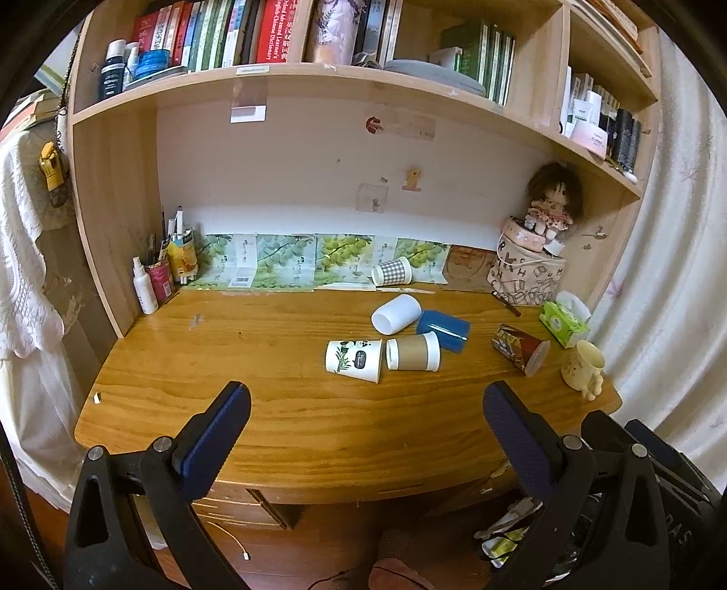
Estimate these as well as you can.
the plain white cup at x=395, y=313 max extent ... 10.3 cm
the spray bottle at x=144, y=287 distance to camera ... 46.0 cm
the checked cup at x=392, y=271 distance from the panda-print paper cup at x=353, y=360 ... 31.0 cm
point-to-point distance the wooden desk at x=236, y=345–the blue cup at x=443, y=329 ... 38.6 cm
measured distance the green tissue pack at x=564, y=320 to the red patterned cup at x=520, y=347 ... 22.8 cm
